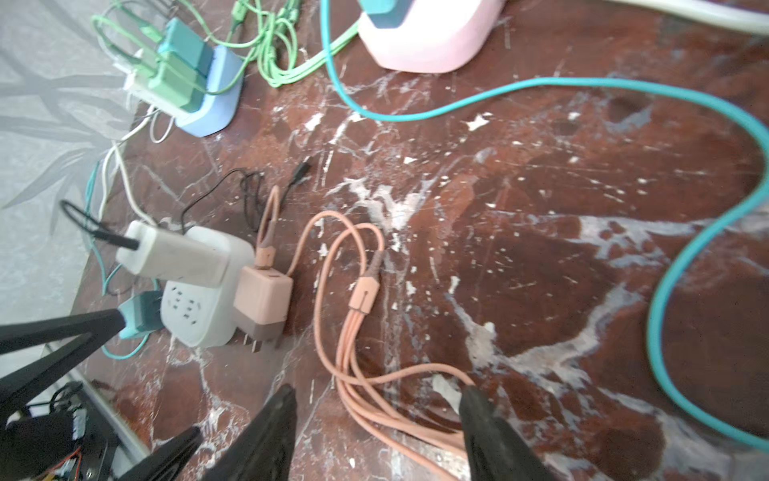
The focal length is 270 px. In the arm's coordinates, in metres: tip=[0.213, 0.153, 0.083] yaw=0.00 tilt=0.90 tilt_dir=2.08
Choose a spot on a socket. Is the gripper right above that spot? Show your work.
Socket: pixel (198, 313)
Spot straight below the gripper: (439, 369)
Gap right in the image: about -0.206 m
Gap up in the image: about 0.034 m
Image right, in the arm's axes = (cos(yaw), sin(yaw)) = (cos(0.00), sin(0.00)) = (1.000, 0.000)
Image up, in the arm's axes = (-sin(yaw), cos(yaw)) = (0.000, 1.000)
Move = gap right * image right + gap up * image up = -0.206 * (1.000, 0.000) + 0.034 * (0.000, 1.000) = (-0.206, 0.034) m
Goal = tip + move = (0.213, 0.153) + (-0.206, 0.034) = (0.007, 0.187) m
Distance to move = sqrt((-0.206)^2 + 0.034^2) = 0.209 m
Lined up (within 0.02 m)? 0.209 >= 0.02, so no
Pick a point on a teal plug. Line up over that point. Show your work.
Teal plug: pixel (140, 309)
Spot straight below the gripper: (439, 369)
Gap right in the image: about -0.333 m
Gap up in the image: about 0.041 m
Image right, in the arm's axes = (cos(yaw), sin(yaw)) = (cos(0.00), sin(0.00)) = (1.000, 0.000)
Image up, in the arm's axes = (-sin(yaw), cos(yaw)) = (0.000, 1.000)
Move = gap right * image right + gap up * image up = -0.333 * (1.000, 0.000) + 0.041 * (0.000, 1.000) = (-0.333, 0.041) m
Goal = tip + move = (0.213, 0.153) + (-0.333, 0.041) = (-0.120, 0.194) m
Distance to move = sqrt((-0.333)^2 + 0.041^2) = 0.336 m
Lined up before the move (within 0.02 m)? 0.336 >= 0.02, so no
